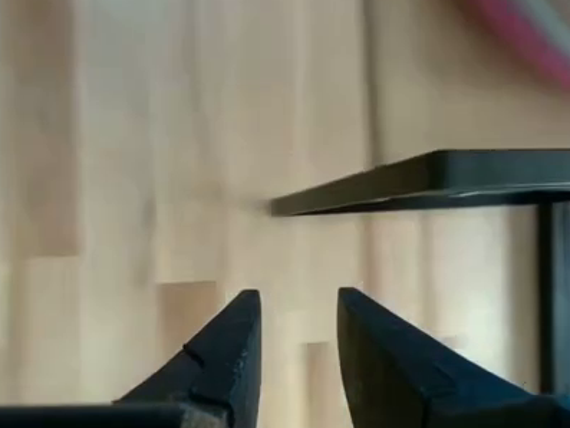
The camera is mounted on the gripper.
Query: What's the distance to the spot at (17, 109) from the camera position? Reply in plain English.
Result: Its depth is about 25.8 cm.
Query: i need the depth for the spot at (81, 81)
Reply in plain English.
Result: Roughly 26.8 cm from the viewpoint.
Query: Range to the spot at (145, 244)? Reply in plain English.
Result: It's about 27.7 cm away.
